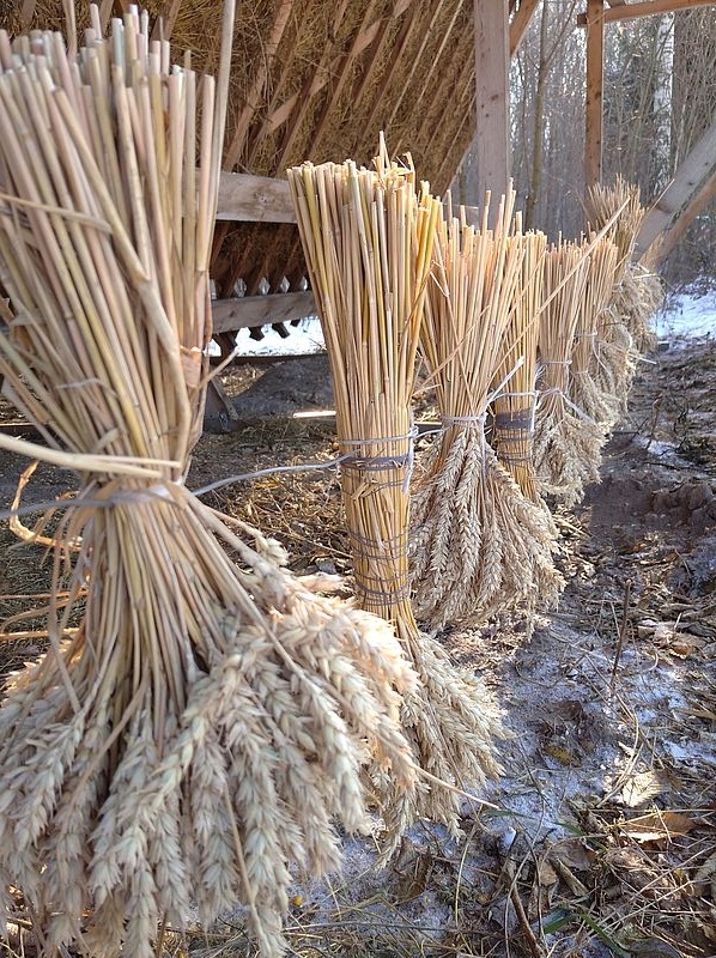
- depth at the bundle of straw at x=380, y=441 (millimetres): 966
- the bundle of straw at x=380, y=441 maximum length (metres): 0.630
